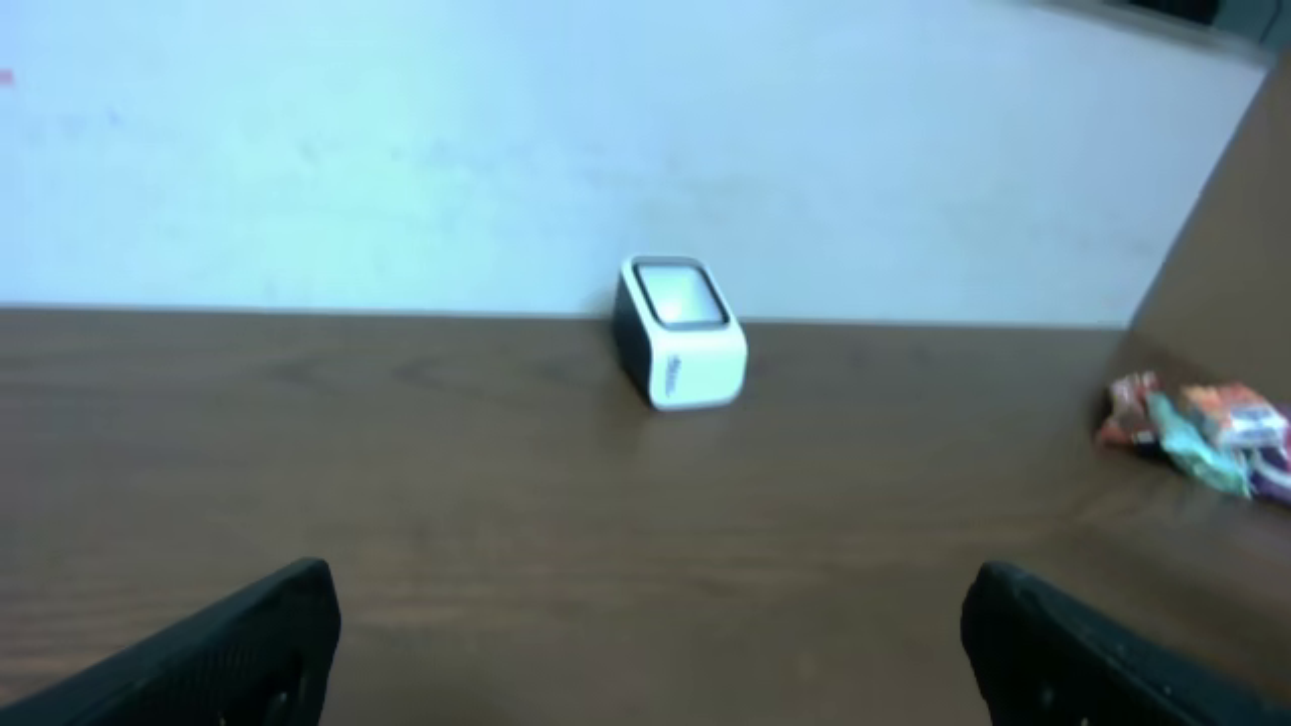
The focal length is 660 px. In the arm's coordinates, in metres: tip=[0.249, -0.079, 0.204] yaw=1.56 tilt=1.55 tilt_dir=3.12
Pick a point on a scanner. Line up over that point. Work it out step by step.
Scanner: pixel (678, 331)
Spot straight below the gripper: below the image
Error right in the image ≈ 0.050 m
Error up in the image ≈ 0.397 m
Image right, in the arm's axes = (cos(yaw), sin(yaw)) = (cos(1.56), sin(1.56)) = (0.011, 1.000)
Image up, in the arm's axes = (-sin(yaw), cos(yaw)) = (-1.000, 0.011)
Move = error right × image right + error up × image up = 0.050 × (0.011, 1.000) + 0.397 × (-1.000, 0.011) = (-0.396, 0.054) m
Target = tip + move = (0.249, -0.079) + (-0.396, 0.054) = (-0.147, -0.025) m
Length of the move = √((-0.396)² + 0.054²) = 0.400 m
Lined up before moving (within 0.02 m)? 0.400 ≥ 0.02, so no
